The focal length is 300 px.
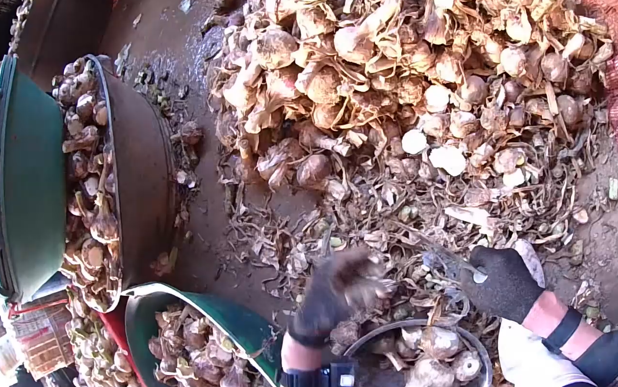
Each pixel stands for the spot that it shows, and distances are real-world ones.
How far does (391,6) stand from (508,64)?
183mm

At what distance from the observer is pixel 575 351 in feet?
0.613

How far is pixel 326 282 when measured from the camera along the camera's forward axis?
336mm

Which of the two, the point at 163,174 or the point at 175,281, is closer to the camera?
the point at 163,174

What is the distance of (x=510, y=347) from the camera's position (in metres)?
0.325

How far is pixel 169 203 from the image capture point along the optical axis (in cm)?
66.5

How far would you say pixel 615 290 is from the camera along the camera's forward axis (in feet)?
1.003

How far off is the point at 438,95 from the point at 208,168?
1.637 ft

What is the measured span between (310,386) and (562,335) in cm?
30.1

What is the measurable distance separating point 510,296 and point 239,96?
460 mm

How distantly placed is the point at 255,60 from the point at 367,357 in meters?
0.545

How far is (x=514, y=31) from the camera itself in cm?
30.2

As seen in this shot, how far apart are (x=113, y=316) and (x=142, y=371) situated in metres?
0.174

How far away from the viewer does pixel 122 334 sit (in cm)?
61.5

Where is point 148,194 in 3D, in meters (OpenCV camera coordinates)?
(-0.352, 0.004, 0.577)

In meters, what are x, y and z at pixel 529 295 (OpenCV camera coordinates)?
(0.242, 0.121, 0.252)

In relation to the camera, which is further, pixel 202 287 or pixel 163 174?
pixel 202 287

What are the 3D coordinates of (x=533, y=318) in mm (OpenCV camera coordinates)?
(243, 148, 241)

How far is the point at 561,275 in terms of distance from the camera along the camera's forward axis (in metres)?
0.361

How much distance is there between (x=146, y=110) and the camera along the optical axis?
62.6 centimetres
